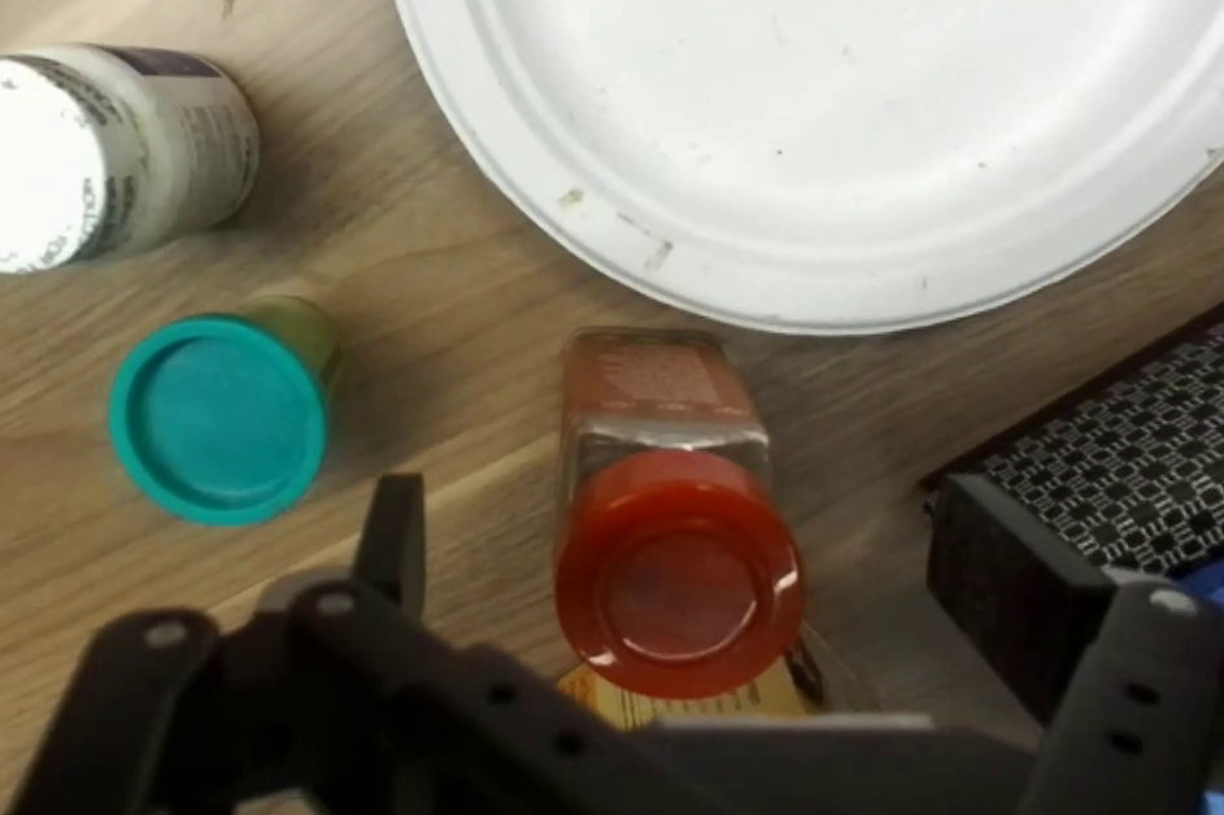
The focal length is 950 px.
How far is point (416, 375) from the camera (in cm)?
26.9
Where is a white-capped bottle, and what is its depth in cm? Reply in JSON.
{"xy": [79, 145], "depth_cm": 17.2}
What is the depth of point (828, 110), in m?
0.239
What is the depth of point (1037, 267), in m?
0.230
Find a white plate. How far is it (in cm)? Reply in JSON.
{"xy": [836, 113], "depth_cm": 23.9}
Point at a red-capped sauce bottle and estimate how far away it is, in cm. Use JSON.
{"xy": [680, 587], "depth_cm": 16.8}
